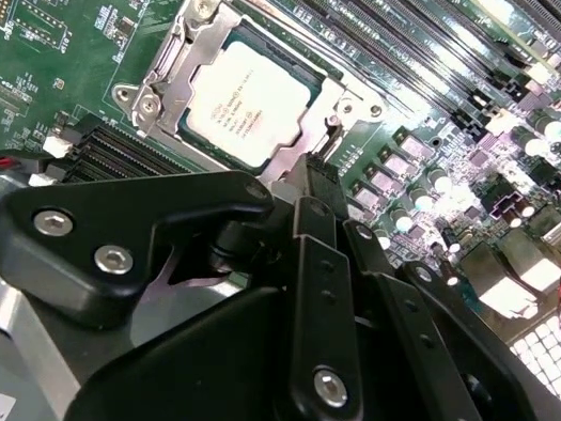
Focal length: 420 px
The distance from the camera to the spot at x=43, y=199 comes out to 77 millimetres.
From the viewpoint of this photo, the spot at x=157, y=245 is 89 millimetres away.
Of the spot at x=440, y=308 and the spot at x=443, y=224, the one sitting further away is the spot at x=443, y=224.
